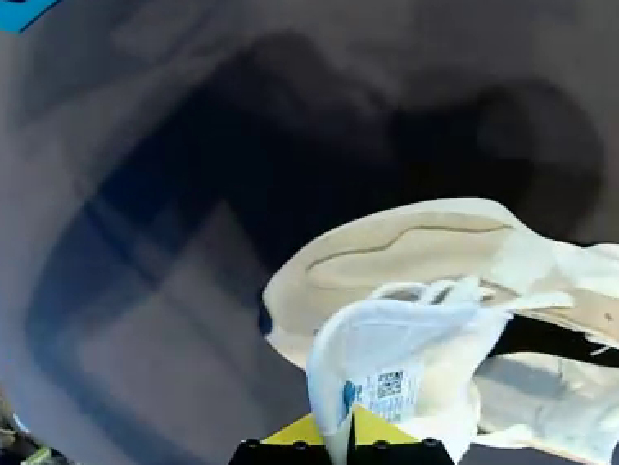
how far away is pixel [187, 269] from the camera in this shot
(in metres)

approx. 0.248 metres

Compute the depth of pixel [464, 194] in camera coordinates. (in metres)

approx. 0.192 metres

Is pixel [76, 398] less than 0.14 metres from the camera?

no

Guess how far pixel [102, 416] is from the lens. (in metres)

approx. 0.322 metres

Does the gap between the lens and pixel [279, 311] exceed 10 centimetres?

yes

